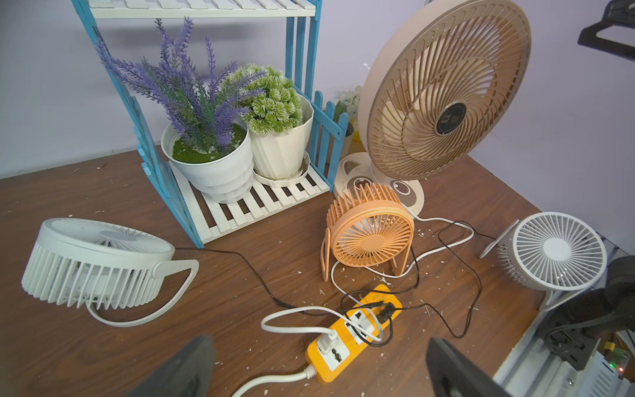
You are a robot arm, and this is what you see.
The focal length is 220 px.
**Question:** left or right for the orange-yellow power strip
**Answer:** right

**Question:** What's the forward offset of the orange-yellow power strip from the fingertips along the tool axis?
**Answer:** 11.2 centimetres

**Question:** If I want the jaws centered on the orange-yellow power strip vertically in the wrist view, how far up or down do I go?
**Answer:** 20.7 centimetres down

